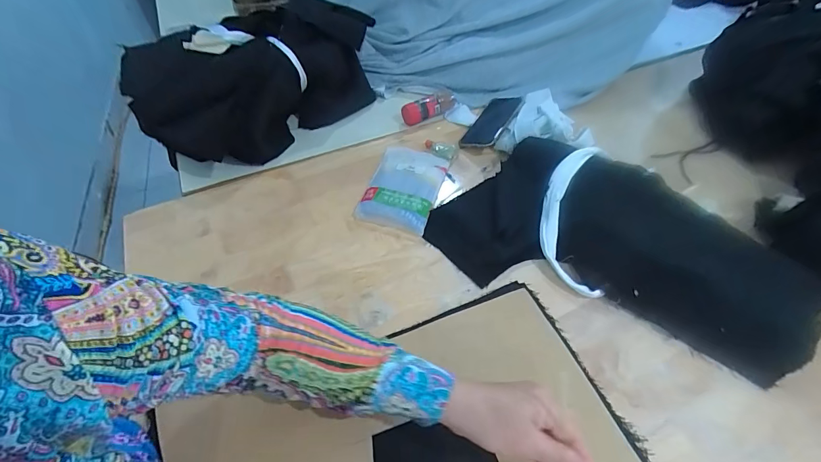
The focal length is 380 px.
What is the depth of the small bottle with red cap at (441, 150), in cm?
68.7
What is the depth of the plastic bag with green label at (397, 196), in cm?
63.0
